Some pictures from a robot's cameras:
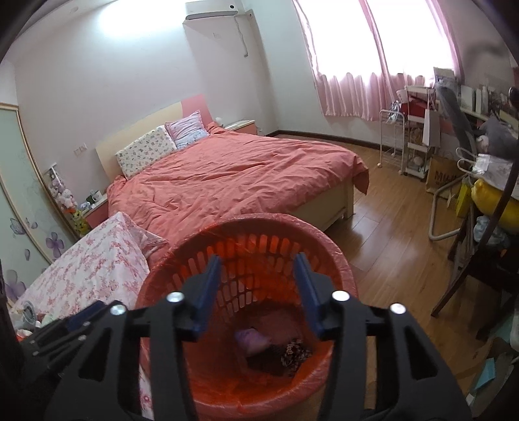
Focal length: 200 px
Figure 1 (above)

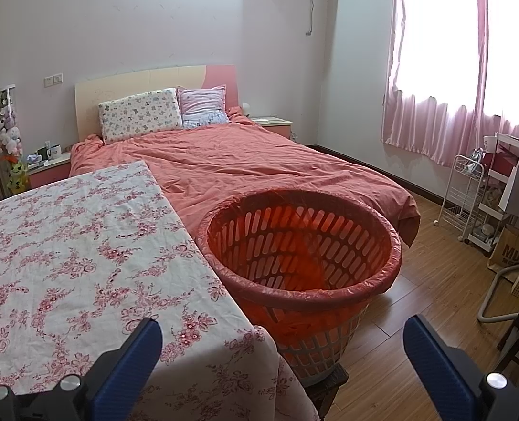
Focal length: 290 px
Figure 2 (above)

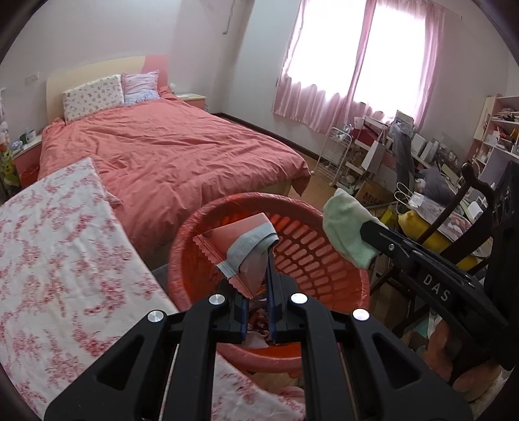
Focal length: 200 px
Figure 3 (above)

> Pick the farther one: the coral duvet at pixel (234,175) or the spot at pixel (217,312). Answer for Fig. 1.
The coral duvet at pixel (234,175)
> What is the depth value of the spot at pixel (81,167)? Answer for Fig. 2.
About 62.6 in
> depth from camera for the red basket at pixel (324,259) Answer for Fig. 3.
About 13.6 in
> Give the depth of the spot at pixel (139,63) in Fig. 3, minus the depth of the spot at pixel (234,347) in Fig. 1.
44.1 in
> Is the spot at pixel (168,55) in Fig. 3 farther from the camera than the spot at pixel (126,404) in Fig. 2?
Yes
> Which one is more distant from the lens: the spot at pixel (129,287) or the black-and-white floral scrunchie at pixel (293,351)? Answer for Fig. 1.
The black-and-white floral scrunchie at pixel (293,351)
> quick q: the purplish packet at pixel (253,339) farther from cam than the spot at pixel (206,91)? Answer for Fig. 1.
No
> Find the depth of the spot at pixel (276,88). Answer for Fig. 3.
About 90.0 in
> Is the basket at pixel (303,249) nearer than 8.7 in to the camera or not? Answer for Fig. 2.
No
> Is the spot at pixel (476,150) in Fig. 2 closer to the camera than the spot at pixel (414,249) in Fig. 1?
No
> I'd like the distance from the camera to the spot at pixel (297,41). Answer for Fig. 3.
About 69.9 in
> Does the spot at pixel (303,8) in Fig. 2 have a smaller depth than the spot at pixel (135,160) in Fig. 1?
No
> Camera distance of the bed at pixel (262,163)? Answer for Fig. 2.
About 58.8 in
